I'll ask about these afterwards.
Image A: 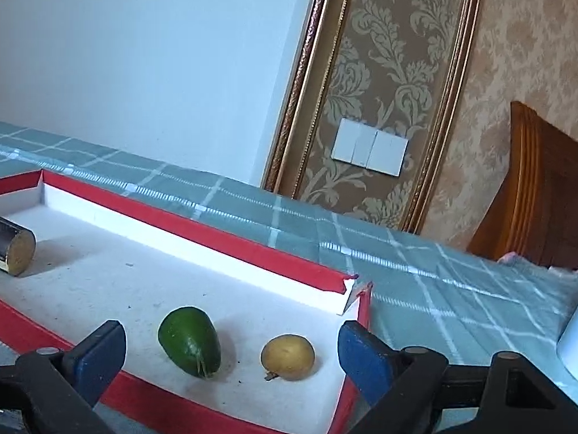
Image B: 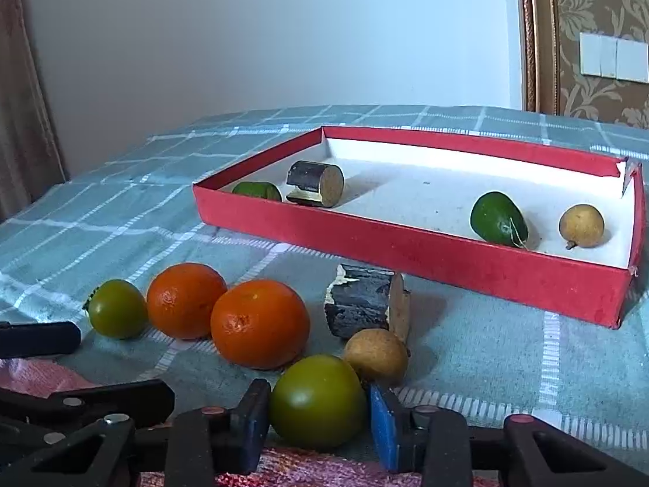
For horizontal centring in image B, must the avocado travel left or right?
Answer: Left.
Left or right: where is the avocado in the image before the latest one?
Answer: Left.
